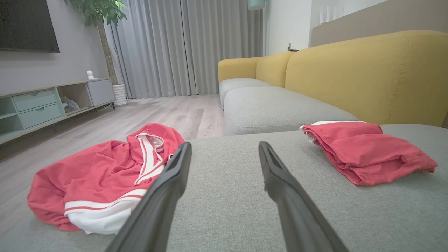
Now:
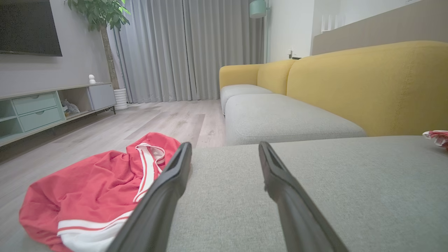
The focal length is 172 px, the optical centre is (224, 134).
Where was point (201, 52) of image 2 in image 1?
[199, 46]
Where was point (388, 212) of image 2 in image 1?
[373, 191]
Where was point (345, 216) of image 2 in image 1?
[332, 194]
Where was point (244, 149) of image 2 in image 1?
[240, 138]
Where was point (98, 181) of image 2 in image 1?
[101, 167]
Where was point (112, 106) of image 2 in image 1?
[112, 102]
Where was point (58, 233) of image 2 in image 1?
[65, 213]
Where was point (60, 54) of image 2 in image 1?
[58, 51]
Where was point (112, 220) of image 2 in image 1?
[115, 200]
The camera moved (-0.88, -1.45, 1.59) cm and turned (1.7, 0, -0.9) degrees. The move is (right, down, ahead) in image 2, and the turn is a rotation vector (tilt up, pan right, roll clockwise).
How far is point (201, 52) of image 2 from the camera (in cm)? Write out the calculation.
Same point in image 1: (199, 46)
Lens distortion: small
Corrected for the turn = (199, 46) rotated by (-1.7, 0, 0.9) degrees = (201, 52)
Disparity in x = 201 − 201 = 0 px, too small to triangulate
Depth ≈ 344.4 cm
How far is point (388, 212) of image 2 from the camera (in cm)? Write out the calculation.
Same point in image 1: (373, 191)
Lens distortion: too large to triangulate
Depth ≈ 23.3 cm
